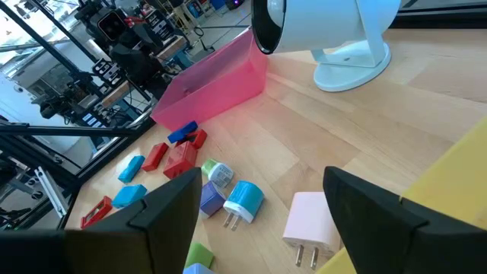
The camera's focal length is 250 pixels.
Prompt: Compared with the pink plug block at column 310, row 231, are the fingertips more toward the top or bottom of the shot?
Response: top

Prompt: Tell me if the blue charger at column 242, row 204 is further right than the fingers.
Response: no

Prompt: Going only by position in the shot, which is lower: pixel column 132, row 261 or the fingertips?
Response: pixel column 132, row 261

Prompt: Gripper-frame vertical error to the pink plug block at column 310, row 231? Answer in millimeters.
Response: down: 79 mm

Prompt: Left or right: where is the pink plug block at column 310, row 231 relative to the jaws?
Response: right

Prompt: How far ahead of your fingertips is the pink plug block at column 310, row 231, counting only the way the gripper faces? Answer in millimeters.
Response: 56 mm

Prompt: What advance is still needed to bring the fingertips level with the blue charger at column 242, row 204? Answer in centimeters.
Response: 11.5 cm

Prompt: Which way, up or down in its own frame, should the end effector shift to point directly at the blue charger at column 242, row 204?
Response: down

